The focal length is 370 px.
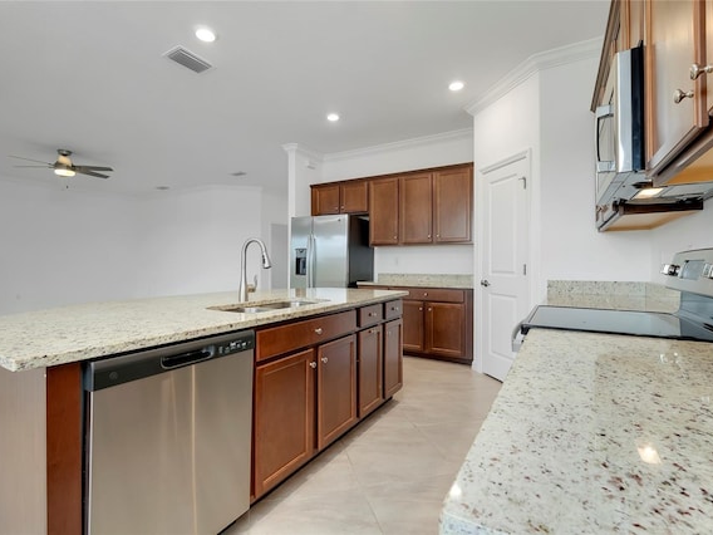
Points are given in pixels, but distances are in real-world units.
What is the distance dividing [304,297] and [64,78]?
9.32 feet

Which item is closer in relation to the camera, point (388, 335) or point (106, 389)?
point (106, 389)

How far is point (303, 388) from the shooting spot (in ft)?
6.16

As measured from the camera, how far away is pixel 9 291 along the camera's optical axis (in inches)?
246

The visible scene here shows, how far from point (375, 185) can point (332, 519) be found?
12.5 feet

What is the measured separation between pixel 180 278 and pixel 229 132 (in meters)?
4.28

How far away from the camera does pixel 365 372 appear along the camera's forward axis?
98.4 inches

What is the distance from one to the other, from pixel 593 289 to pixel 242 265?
2.47 meters

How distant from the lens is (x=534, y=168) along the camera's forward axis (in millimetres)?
3037

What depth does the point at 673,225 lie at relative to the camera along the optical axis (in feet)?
6.95

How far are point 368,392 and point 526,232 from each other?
1.92m

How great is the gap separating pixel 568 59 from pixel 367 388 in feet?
9.45

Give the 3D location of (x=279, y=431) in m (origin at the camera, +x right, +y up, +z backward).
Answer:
(-0.37, -0.78, -1.73)

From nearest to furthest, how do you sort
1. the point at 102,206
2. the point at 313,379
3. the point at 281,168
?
the point at 313,379
the point at 281,168
the point at 102,206

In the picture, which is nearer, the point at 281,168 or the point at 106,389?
the point at 106,389

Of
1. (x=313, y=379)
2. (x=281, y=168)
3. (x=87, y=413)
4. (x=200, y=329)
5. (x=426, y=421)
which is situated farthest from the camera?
(x=281, y=168)

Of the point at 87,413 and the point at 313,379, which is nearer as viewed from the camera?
the point at 87,413

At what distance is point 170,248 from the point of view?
7.77 meters

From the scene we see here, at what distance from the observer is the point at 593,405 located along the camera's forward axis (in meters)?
0.63

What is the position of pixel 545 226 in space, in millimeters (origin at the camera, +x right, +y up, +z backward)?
(1474, 320, -2909)

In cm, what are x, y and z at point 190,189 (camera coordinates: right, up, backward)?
(-346, 163, -752)

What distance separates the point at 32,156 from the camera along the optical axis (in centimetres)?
508

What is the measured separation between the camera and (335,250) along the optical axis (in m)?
4.69
